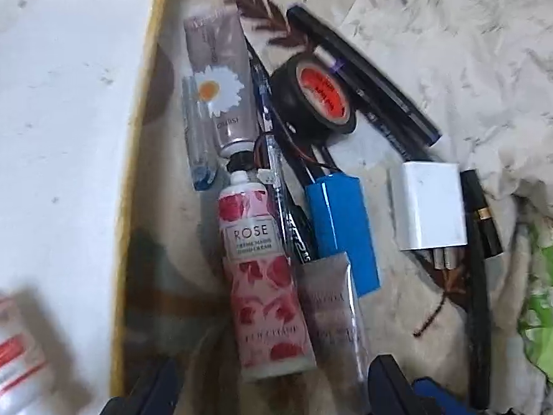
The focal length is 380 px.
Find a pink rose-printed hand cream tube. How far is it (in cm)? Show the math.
Pixel: (261, 287)
Endpoints: (231, 168), (281, 375)
Size in pixels = √((281 − 231)² + (375 − 168)²) = 213 px
True size ≈ 10.9 cm
Distance from the camera = focal length × true size ÷ size in pixels = 380 × 10.9 ÷ 213 = 19.4 cm
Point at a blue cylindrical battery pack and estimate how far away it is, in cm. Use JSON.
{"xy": [342, 225], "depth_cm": 20.2}
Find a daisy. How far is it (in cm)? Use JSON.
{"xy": [221, 88], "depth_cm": 19.7}
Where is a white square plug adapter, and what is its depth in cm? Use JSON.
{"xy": [430, 206], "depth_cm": 22.9}
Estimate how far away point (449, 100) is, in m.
0.260
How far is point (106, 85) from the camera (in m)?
0.180
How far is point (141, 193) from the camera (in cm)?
18.2
